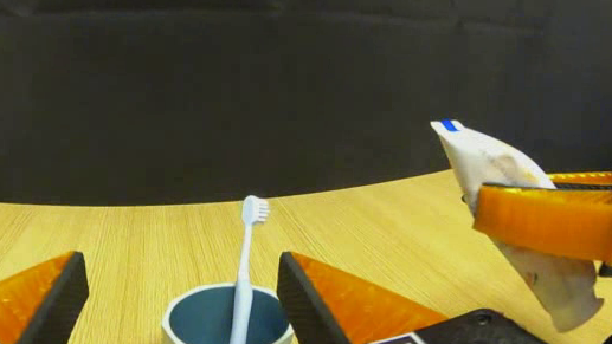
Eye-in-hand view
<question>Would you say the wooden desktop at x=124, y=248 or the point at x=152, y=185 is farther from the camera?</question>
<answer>The point at x=152, y=185 lies farther out.</answer>
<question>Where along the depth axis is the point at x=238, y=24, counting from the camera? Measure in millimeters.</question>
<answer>About 462 mm from the camera.</answer>
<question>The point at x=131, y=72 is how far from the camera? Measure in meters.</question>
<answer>Around 0.44 m.</answer>
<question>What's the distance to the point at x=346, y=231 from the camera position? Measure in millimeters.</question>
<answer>539 mm, roughly.</answer>
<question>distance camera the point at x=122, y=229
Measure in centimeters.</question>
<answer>Its depth is about 48 cm.</answer>
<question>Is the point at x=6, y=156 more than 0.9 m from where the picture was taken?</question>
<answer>No.</answer>
